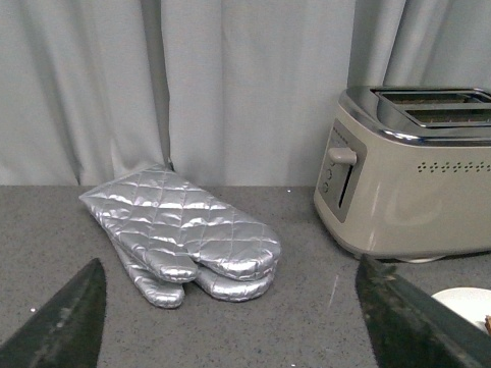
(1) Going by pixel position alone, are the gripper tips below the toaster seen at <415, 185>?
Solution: Yes
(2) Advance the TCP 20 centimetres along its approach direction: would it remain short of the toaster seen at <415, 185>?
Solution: yes
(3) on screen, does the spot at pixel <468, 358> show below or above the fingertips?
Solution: Below
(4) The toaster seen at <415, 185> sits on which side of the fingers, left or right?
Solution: Right!
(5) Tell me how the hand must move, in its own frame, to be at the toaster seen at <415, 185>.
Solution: Right by 24.5 centimetres, then down by 15.1 centimetres, then forward by 31.7 centimetres
